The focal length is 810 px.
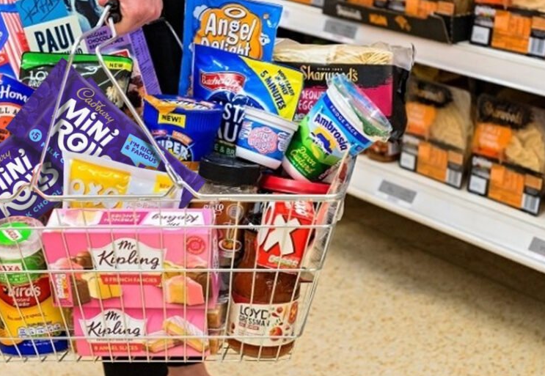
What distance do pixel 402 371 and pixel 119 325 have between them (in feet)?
3.16

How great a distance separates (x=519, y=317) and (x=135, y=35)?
126 cm

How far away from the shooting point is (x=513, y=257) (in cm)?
187

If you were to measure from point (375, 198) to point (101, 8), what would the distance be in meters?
1.24

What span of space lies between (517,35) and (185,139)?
3.52 feet

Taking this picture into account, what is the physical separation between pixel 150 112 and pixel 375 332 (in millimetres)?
1065

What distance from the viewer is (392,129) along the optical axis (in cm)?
105

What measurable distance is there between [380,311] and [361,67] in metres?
1.06

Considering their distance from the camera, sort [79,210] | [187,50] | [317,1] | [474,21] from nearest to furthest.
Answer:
[79,210], [187,50], [474,21], [317,1]

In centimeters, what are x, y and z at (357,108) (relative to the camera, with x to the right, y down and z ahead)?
(10, -9, 95)

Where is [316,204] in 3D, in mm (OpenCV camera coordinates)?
(51, 20, 950)

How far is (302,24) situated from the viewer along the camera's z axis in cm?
226

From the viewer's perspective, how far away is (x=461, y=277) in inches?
84.3

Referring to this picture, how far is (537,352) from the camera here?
1841 millimetres

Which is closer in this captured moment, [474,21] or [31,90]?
[31,90]

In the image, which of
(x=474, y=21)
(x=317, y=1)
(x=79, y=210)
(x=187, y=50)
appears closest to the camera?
(x=79, y=210)

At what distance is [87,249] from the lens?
35.7 inches

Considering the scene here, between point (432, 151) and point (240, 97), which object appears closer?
point (240, 97)

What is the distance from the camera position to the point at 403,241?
2.32 meters

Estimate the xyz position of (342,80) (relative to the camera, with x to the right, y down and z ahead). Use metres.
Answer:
(0.08, -0.13, 0.97)

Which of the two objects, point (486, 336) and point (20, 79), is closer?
point (20, 79)

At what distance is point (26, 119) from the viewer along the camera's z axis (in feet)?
3.12

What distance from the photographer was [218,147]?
41.6 inches
